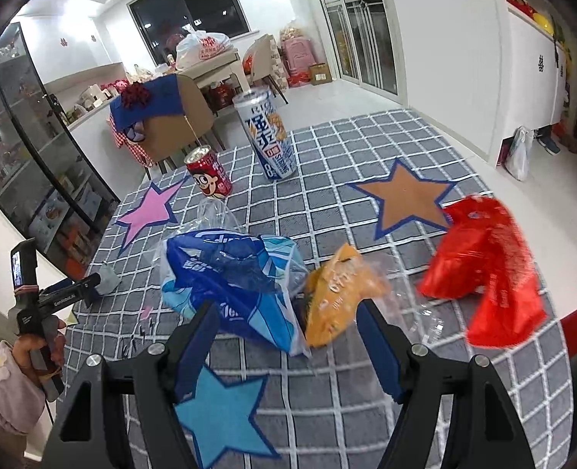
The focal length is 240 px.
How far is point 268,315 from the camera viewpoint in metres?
0.172

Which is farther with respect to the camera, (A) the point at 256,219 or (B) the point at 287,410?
(A) the point at 256,219

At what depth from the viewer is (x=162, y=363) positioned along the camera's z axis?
6.6cm

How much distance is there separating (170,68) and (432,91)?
2327 millimetres

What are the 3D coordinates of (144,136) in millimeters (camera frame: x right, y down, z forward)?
(-679, -468, 897)

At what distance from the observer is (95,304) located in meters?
0.317

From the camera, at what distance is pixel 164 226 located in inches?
15.25

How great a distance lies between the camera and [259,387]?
0.183 metres

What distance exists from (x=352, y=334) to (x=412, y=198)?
0.619 feet

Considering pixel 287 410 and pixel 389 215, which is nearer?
pixel 287 410

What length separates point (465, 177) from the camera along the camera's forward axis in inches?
10.45

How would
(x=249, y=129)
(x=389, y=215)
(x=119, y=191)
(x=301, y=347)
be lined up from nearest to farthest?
(x=301, y=347), (x=389, y=215), (x=249, y=129), (x=119, y=191)

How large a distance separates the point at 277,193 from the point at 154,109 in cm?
93.0

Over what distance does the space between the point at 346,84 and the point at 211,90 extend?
5.538 ft

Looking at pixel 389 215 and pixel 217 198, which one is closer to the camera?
pixel 389 215

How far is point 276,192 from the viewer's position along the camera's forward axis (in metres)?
0.354

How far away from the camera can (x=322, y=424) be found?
147 mm

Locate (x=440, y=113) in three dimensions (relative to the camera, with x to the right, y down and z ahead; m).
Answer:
(1.027, -0.828, 1.201)

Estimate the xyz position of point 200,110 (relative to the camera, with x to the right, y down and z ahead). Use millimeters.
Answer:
(-477, -680, 1094)

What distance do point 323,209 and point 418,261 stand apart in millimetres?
137

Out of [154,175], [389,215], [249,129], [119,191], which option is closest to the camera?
[389,215]

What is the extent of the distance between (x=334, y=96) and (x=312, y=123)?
0.685 metres

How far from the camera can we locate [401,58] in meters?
1.226
